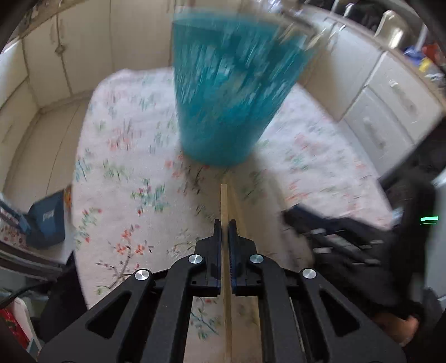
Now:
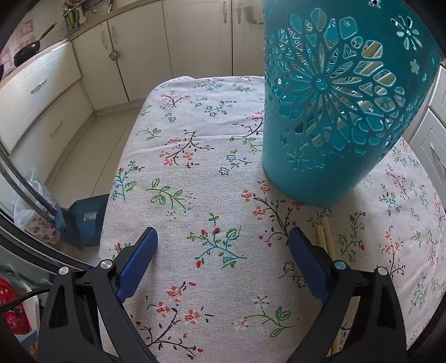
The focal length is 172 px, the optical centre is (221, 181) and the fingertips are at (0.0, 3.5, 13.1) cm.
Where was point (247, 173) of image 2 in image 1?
[169, 147]
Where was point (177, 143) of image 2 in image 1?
[119, 131]
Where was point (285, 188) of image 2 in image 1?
[195, 156]
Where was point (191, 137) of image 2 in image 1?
[128, 125]
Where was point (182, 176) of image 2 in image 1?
[123, 155]
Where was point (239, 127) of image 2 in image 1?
[164, 113]
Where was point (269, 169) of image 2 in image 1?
[183, 143]
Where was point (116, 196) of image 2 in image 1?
[78, 177]
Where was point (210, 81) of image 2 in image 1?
[144, 77]
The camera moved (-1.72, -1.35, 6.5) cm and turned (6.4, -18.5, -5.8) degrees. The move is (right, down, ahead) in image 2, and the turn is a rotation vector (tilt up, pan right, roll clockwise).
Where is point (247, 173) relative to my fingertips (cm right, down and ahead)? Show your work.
Same point in image 1: (169, 147)
Lens distortion: too large to triangulate
Depth by eye ≈ 15.7 cm
Right of the camera = (x − centre x) × depth / focal length = (247 − 221) × 15.7 / 172 = 2.4 cm
Down from the camera = (y − centre y) × depth / focal length = (173 − 181) × 15.7 / 172 = -0.7 cm
From the fingertips = (right, down, depth) − fingertips = (2.4, -0.7, 15.7) − (0.0, 3.5, 13.1) = (2.4, -4.2, 2.6) cm
Would the fingertips close on that exact spot? no
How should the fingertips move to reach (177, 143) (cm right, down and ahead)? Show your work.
Same point in image 1: (119, 131)
Lens distortion: too large to triangulate
Depth by eye ≈ 18.2 cm
Right of the camera ≈ -4.8 cm
Down from the camera ≈ -4.2 cm
From the fingertips = (right, down, depth) − fingertips = (-4.8, -4.2, 18.2) − (0.0, 3.5, 13.1) = (-4.8, -7.7, 5.1) cm
Would the fingertips close on that exact spot? no
